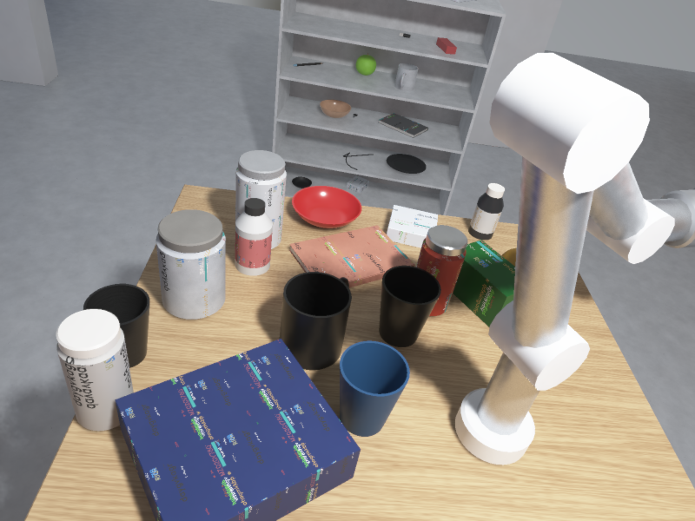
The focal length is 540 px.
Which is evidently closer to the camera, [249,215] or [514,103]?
[514,103]

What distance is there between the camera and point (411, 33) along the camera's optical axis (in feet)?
7.039

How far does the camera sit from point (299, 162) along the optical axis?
7.481 feet

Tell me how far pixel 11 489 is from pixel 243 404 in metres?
1.010

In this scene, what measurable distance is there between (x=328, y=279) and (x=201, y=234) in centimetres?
17.5

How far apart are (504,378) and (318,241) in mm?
423

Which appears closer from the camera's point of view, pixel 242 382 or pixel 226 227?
pixel 242 382

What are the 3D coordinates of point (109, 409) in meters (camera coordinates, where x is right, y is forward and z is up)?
(-0.255, 0.572, -0.159)

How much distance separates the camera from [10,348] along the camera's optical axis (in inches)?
60.98

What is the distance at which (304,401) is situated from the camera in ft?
1.950

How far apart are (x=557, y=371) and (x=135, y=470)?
0.449m

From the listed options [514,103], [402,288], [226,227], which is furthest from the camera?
[226,227]

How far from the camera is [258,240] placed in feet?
2.608

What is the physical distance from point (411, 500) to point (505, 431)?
134mm

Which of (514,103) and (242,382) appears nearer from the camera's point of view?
(514,103)

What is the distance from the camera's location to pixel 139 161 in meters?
2.453

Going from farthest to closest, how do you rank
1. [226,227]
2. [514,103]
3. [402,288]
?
1. [226,227]
2. [402,288]
3. [514,103]

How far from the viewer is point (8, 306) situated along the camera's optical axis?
1673mm

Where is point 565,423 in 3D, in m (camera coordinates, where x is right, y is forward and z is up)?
(0.283, 0.693, -0.211)

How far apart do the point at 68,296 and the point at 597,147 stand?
177.0 centimetres

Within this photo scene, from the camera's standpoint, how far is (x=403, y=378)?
0.610m

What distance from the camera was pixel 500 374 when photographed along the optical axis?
587 millimetres

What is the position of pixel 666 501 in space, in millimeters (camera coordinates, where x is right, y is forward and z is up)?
(372, 624, -281)
